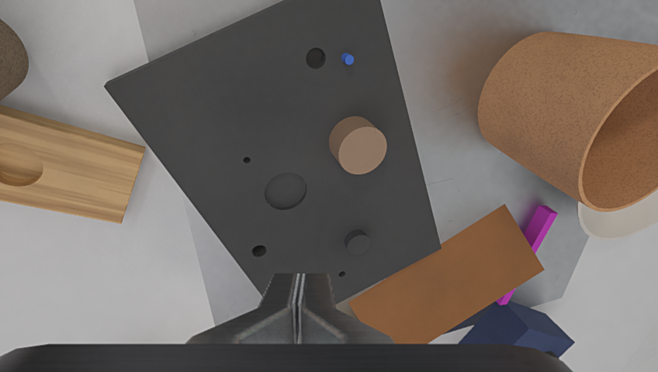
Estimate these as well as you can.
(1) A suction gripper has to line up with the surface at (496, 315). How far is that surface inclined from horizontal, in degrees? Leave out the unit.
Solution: 90
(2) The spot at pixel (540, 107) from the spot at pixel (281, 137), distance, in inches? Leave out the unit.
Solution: 6
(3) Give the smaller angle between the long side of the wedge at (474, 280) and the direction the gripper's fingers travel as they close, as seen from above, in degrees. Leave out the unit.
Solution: 27
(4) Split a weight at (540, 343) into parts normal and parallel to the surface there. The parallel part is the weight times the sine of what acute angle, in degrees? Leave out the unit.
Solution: 0
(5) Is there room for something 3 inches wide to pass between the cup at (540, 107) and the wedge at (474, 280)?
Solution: No.
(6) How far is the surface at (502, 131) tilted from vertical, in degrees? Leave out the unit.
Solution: 2
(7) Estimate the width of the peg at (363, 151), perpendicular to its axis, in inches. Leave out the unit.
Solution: 1
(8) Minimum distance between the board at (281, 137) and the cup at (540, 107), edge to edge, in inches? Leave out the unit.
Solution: 2
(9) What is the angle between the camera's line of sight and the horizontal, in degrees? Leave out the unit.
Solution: 55
